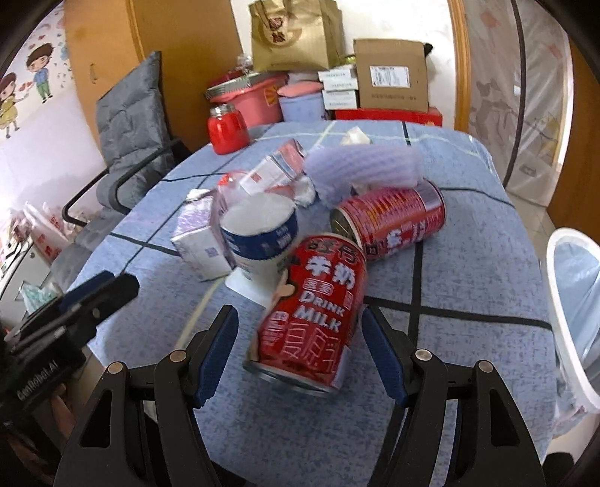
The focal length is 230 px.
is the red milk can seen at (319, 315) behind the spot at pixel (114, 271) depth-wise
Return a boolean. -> False
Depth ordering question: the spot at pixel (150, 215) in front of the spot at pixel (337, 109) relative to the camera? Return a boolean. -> True
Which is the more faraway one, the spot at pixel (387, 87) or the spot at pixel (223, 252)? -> The spot at pixel (387, 87)
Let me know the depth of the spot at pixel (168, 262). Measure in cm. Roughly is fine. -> 22 cm
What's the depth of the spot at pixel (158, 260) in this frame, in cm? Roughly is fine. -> 23 cm
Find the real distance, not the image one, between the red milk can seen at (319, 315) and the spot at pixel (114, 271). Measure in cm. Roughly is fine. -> 28 cm
